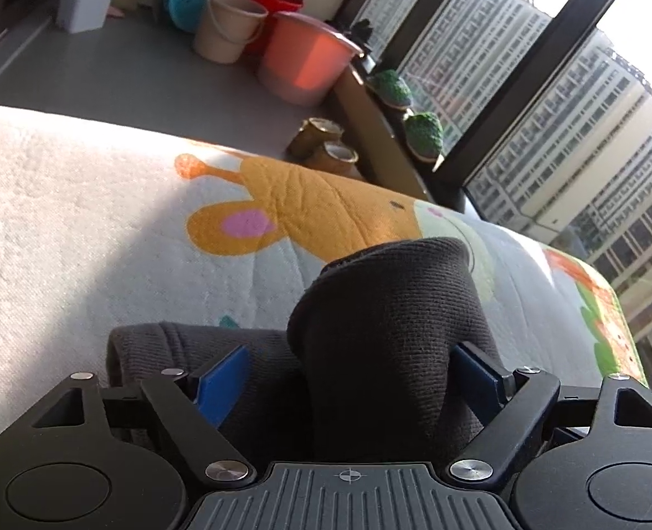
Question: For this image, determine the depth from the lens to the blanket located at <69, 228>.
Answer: 19 cm

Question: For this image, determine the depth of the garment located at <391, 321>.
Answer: 13 cm

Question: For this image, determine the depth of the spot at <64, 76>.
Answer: 103 cm

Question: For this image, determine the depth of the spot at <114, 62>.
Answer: 120 cm

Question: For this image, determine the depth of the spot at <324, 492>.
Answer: 6 cm

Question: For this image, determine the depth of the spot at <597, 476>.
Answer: 5 cm

